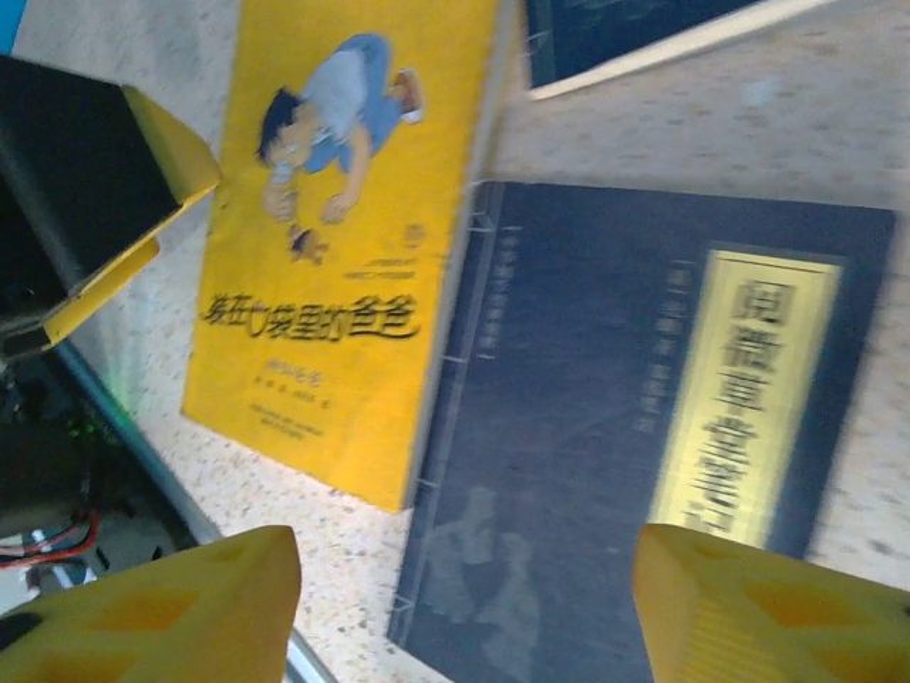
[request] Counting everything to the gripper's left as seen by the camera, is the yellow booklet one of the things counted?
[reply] yes
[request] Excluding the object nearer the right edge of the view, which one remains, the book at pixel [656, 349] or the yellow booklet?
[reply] the yellow booklet
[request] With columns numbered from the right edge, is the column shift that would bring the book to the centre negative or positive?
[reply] positive
